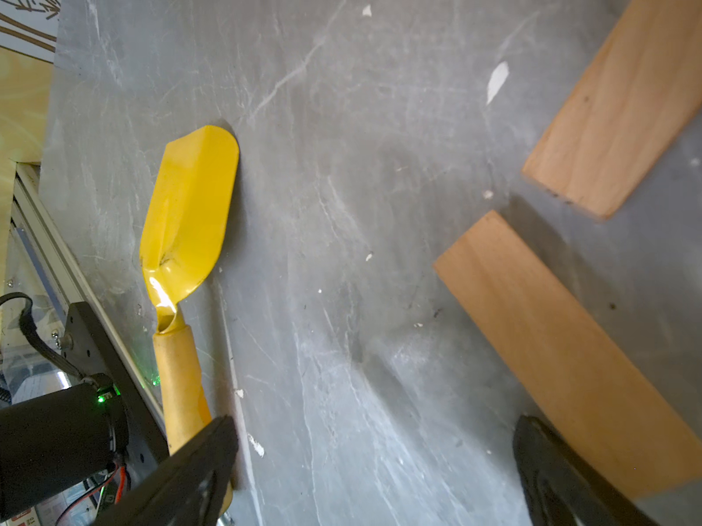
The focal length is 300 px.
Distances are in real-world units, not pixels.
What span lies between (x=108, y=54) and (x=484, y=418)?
1.059ft

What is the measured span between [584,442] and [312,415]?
106 mm

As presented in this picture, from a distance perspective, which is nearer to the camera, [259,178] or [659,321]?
[659,321]

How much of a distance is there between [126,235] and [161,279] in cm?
11.6

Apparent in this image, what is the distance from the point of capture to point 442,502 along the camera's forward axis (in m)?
0.108

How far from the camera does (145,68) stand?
0.668 ft

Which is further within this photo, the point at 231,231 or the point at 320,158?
the point at 231,231

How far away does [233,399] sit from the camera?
173 millimetres

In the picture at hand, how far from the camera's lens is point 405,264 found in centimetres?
11.0

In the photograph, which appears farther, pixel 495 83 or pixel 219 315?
pixel 219 315

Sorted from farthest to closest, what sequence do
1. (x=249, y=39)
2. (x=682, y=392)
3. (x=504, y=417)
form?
(x=249, y=39)
(x=504, y=417)
(x=682, y=392)

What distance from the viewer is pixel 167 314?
15.6cm

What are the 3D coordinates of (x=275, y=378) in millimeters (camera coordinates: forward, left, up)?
(153, 38, -55)

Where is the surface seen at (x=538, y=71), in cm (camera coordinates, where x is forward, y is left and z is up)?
(8.4, -5.5, 5.2)

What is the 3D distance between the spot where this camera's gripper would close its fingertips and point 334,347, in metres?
0.042

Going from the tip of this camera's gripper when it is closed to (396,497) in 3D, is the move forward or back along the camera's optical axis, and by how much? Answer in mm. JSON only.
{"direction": "forward", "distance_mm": 24}

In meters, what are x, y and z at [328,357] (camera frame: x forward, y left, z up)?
(0.133, 0.009, -0.039)

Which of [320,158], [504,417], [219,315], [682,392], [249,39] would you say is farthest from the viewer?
[219,315]

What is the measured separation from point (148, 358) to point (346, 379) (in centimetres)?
17.5

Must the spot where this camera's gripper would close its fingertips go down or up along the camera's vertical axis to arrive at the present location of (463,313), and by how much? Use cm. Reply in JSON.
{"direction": "up", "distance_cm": 3.5}

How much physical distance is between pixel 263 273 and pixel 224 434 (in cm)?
7.4

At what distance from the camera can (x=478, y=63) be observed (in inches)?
3.64

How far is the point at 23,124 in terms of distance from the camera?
0.338 meters

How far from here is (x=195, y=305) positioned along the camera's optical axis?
0.187 meters

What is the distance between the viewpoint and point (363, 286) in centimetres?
12.1

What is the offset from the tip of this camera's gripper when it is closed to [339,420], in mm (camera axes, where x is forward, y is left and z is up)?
(38, 11, -14)

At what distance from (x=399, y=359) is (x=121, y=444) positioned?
0.693 feet
